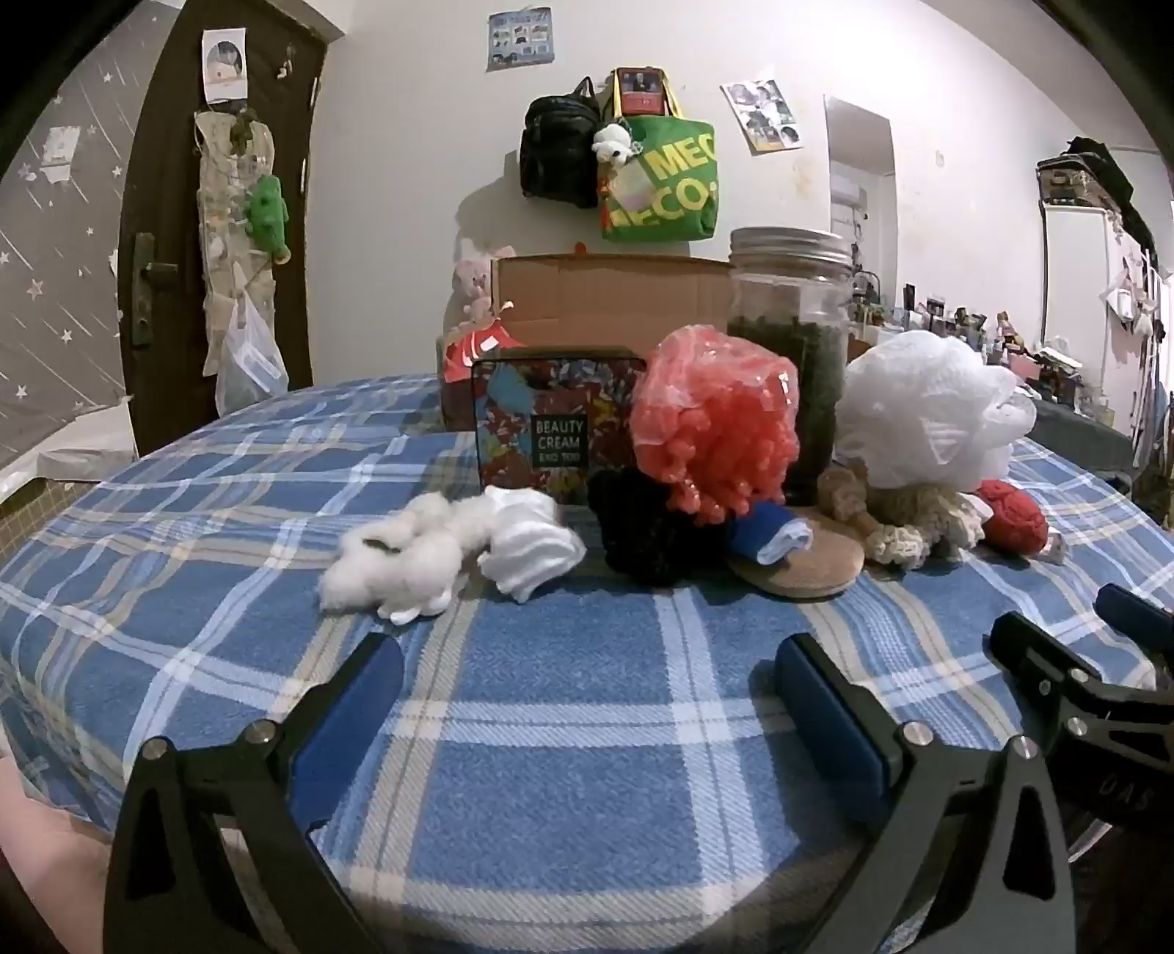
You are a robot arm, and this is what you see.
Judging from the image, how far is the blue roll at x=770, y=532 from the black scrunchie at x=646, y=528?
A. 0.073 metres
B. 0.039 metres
B.
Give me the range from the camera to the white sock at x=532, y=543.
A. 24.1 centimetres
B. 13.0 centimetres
B.
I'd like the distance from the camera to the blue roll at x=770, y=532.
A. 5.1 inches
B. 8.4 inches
A.
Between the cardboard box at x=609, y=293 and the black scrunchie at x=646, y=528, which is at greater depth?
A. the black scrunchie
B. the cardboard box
B.
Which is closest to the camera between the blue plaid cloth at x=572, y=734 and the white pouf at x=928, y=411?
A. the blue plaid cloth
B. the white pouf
A.
